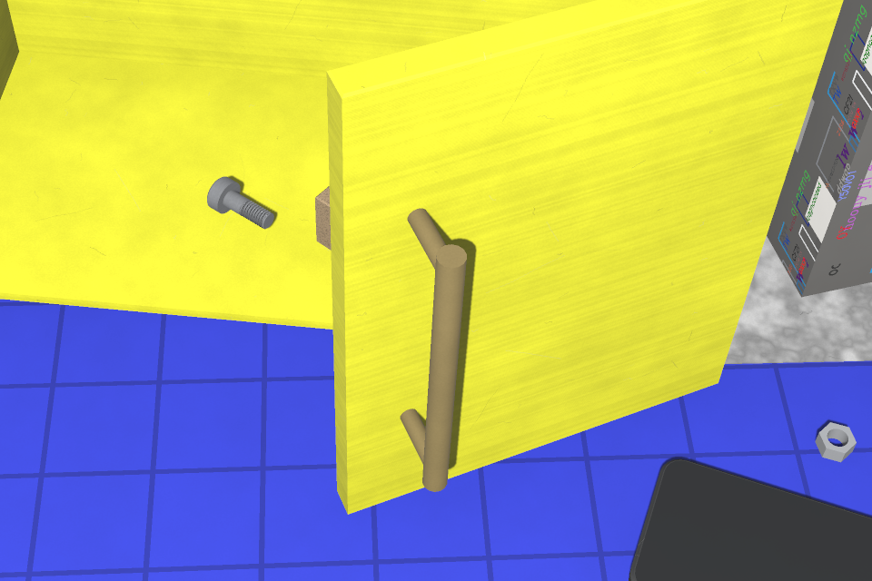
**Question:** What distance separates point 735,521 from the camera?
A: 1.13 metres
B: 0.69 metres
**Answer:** B

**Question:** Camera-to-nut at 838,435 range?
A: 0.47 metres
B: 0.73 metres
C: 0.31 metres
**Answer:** B

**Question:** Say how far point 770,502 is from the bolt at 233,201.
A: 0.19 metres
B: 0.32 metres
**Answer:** B

